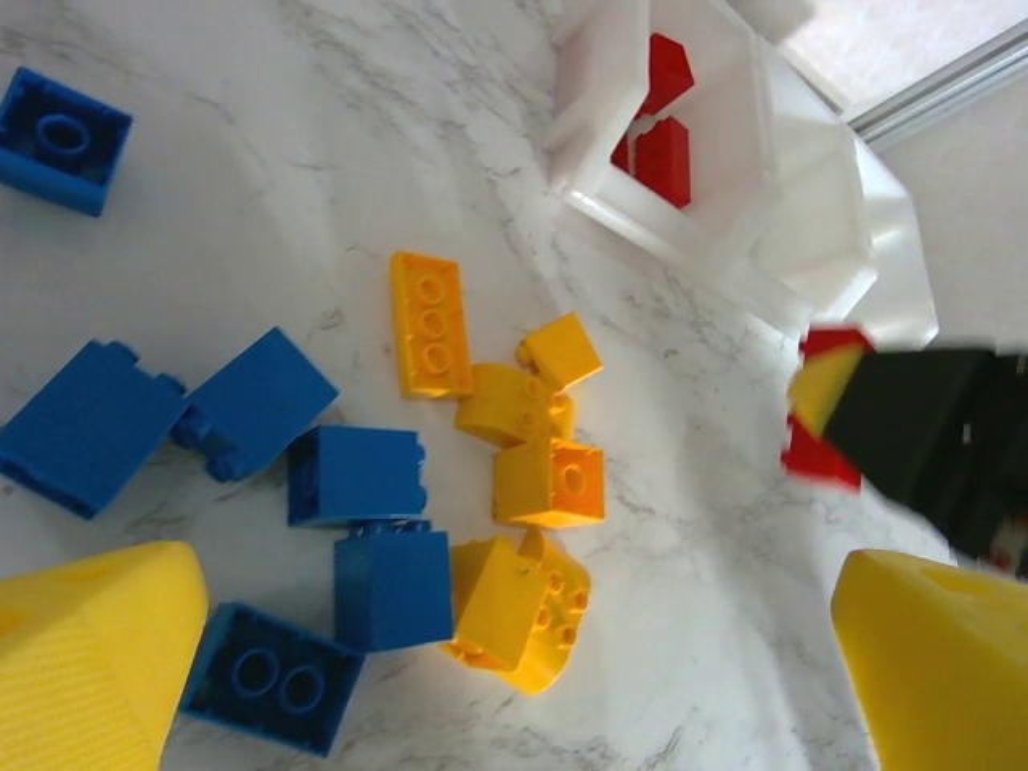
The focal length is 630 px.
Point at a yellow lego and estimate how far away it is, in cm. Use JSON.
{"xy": [434, 357], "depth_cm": 27.6}
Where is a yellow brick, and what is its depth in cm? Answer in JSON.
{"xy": [558, 349], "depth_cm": 30.8}
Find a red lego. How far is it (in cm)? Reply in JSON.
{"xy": [662, 148], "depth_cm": 40.9}
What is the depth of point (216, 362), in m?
0.23
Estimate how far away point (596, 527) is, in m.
0.32
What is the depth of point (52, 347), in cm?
19.7
